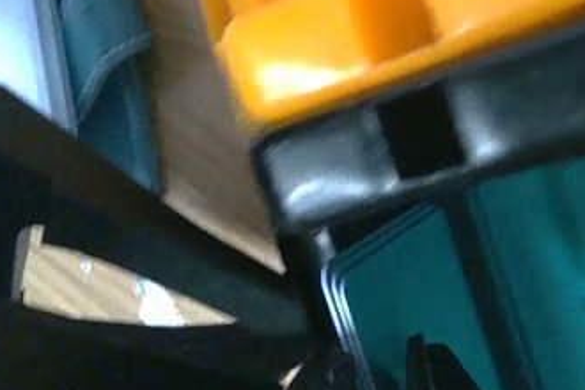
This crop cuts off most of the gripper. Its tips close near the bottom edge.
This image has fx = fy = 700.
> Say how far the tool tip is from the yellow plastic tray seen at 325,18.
Looks like 6 cm.
